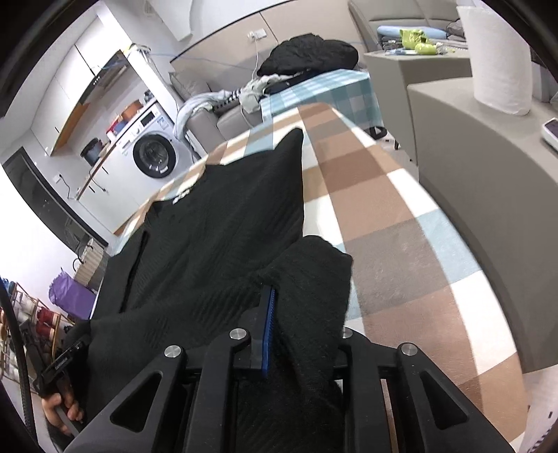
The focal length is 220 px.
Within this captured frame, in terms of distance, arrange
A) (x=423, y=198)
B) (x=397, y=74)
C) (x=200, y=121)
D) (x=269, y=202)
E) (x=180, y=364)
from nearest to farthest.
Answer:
(x=180, y=364), (x=423, y=198), (x=269, y=202), (x=397, y=74), (x=200, y=121)

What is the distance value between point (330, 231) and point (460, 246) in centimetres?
13.1

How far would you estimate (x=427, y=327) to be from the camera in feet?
0.402

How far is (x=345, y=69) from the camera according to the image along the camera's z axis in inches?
46.67

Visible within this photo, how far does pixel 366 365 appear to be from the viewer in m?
0.065

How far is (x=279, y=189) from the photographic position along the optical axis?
9.90 inches

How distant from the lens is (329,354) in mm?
87

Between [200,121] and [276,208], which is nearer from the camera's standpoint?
[276,208]

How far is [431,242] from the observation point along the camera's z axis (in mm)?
160

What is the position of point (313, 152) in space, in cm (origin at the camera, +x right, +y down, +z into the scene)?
(4.0, -14.7, 32.4)

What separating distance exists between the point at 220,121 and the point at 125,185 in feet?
5.894

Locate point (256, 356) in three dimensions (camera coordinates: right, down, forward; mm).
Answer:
(-12, 44, 74)

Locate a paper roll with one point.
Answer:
(498,59)

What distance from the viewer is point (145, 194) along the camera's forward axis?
2.392m

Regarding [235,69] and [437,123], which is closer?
[437,123]

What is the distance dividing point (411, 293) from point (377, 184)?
13.5 centimetres

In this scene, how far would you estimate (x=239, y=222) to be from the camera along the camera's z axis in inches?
10.16

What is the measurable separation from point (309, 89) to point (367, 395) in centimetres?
135.9
